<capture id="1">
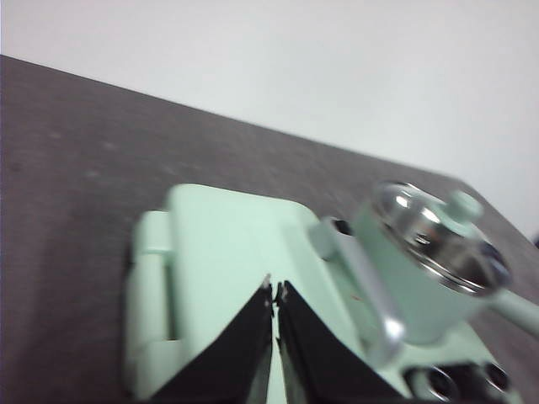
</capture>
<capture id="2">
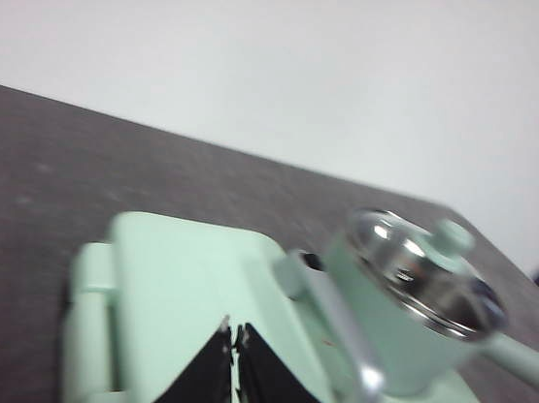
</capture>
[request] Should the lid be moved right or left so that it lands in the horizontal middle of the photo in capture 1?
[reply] left
